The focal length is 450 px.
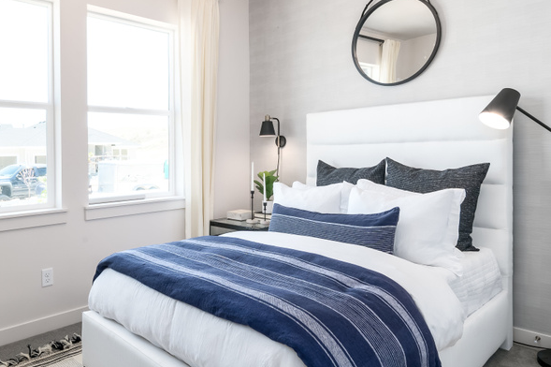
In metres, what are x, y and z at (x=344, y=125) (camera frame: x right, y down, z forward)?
(0.51, -0.45, 3.54)

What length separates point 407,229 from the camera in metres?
2.45

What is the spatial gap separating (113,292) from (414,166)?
2057mm

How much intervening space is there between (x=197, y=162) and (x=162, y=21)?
1197 millimetres

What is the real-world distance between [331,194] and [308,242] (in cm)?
49

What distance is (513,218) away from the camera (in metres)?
2.99

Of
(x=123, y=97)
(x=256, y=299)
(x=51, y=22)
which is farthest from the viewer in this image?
(x=123, y=97)

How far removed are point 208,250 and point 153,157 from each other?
1638 millimetres

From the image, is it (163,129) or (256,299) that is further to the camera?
(163,129)

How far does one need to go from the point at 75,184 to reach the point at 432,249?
2.25 metres

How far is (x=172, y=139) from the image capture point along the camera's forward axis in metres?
3.78

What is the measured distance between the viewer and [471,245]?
2817 mm

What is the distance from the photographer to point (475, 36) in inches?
119

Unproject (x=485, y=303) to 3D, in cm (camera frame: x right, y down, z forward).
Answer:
(107, 61, 264)

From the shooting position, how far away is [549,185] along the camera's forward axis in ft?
9.39

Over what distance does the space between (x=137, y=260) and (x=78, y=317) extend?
51.6 inches

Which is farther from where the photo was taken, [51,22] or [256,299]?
[51,22]

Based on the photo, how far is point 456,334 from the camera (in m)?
2.07

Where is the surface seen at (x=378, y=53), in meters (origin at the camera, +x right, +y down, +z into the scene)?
(0.75, -0.98, 3.44)

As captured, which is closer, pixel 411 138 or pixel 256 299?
pixel 256 299

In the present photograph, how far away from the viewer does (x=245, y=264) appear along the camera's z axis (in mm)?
2067

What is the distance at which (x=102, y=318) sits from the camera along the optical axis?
2211mm

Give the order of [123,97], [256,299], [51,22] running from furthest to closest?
[123,97]
[51,22]
[256,299]
